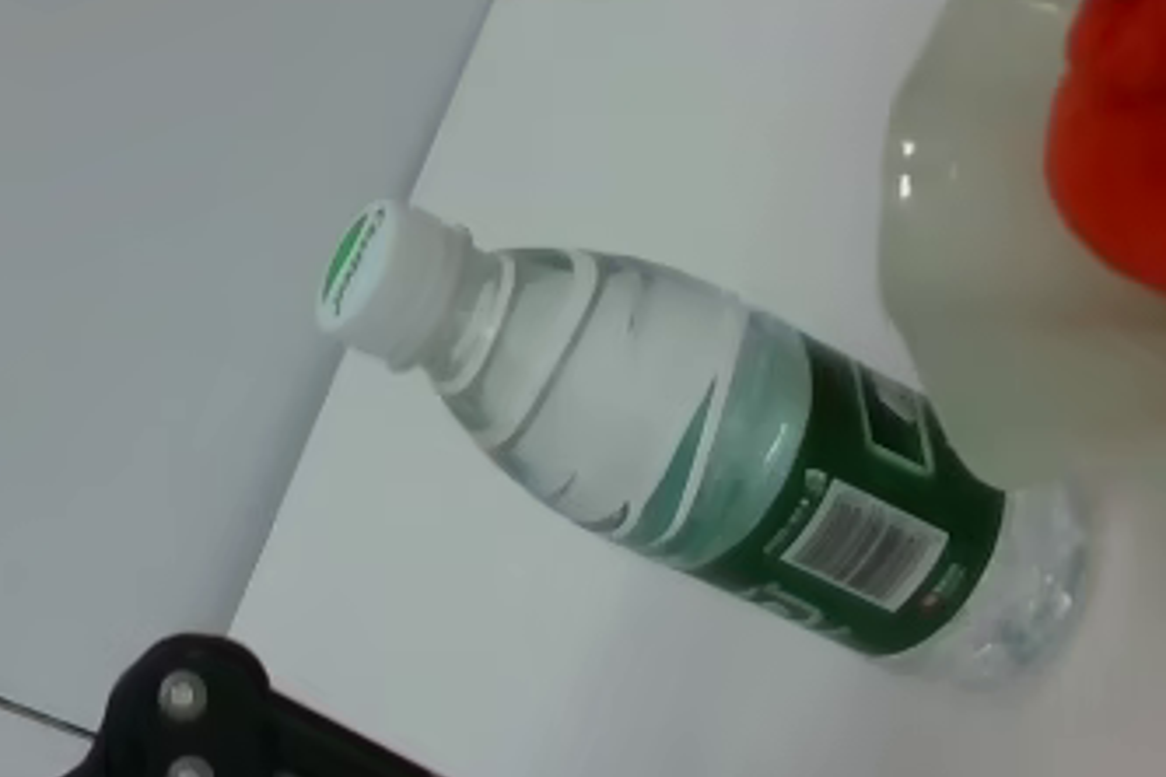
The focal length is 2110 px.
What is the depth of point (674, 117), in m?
0.742
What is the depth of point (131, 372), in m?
0.911
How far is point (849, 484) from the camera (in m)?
0.442
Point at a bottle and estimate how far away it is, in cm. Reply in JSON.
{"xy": [660, 407], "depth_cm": 43.4}
